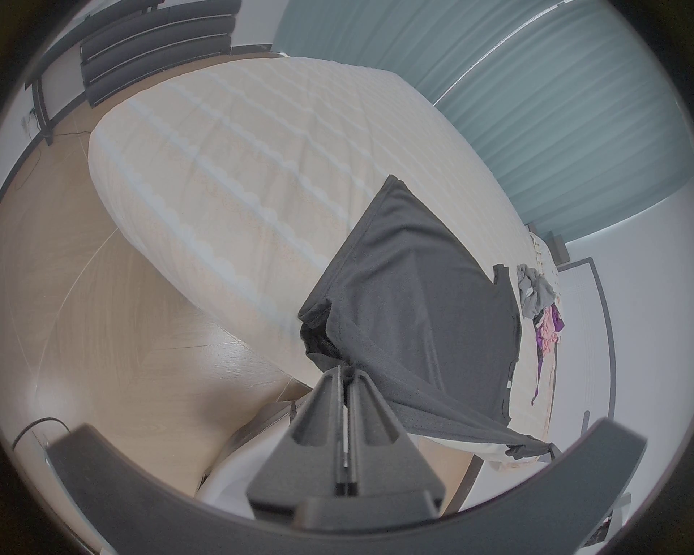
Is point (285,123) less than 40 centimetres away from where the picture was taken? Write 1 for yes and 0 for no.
1
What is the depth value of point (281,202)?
21.1 centimetres
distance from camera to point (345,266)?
23.0 centimetres
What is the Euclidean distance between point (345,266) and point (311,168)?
15.2 centimetres
